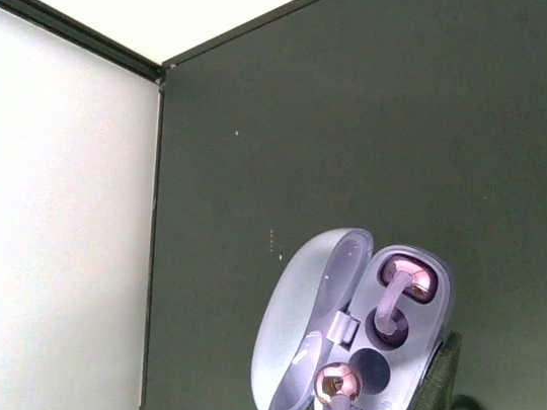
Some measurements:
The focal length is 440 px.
**How far does the camera sit from the spot at (495, 270) in cm? Digits only.**
44.2

**Which is nearer in depth, the spot at (472, 27) or the spot at (107, 23)?**
spot at (472, 27)

**depth of the spot at (119, 387)
Measure in cm. Digits only.**
77.5

**Say the depth of the spot at (57, 237). Measure in cm. Digits only.**
74.5

**Depth of the spot at (79, 358) from the viewer in cm? Digits only.**
73.8

**What is the Euclidean distance between the spot at (495, 270) and the spot at (107, 23) in cm? Digits only.**
75.4

**Straight-line distance, the spot at (537, 320) to the spot at (57, 237) in cm? Digits only.**
69.3

**What's the depth of the spot at (537, 320) in this frame in cm? Digits only.**
40.9

